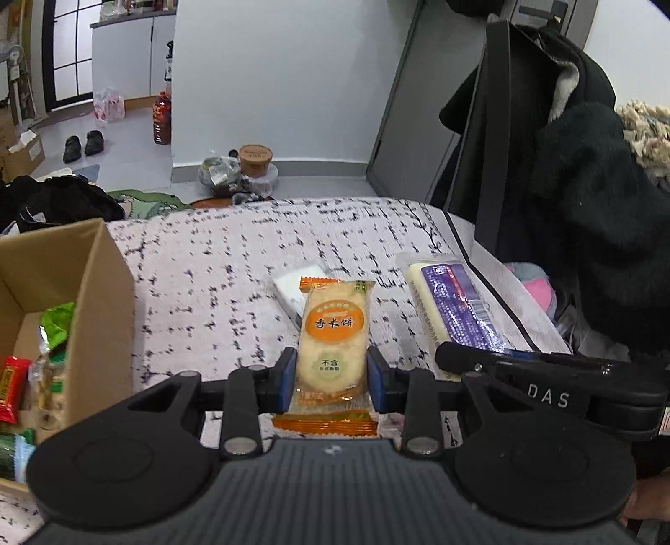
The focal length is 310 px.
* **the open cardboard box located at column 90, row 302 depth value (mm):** 154
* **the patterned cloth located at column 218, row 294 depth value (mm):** 284
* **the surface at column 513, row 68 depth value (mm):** 263
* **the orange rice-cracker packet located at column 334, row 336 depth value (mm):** 151
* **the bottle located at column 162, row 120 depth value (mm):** 1244
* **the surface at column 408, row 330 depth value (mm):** 291
